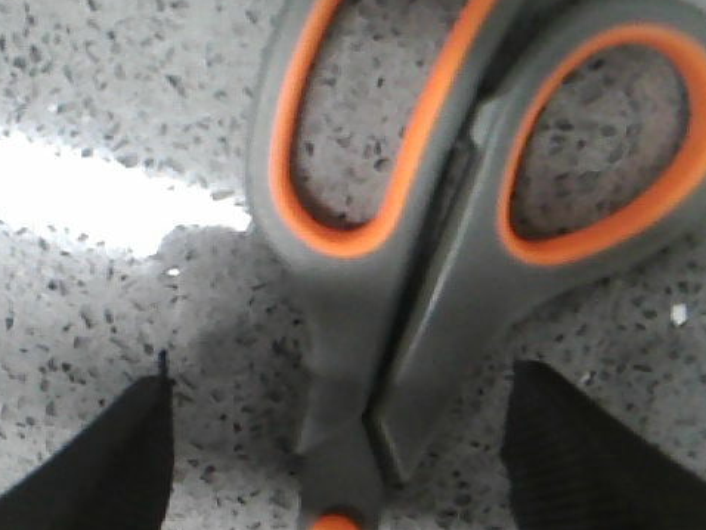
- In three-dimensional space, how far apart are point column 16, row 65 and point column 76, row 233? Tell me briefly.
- Around 30 millimeters.
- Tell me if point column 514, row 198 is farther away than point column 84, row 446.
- yes
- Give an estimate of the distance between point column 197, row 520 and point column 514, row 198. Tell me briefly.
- I'd say 84 millimeters.
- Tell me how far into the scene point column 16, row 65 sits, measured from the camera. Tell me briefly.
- Depth: 120 millimeters.
